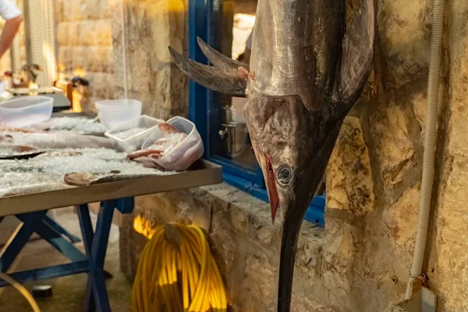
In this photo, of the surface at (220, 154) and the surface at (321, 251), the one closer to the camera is the surface at (321, 251).
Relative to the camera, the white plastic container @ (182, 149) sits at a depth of 2.99 m.
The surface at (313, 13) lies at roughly 2.28 m from the camera.
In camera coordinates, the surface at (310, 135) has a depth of 2.27 m.
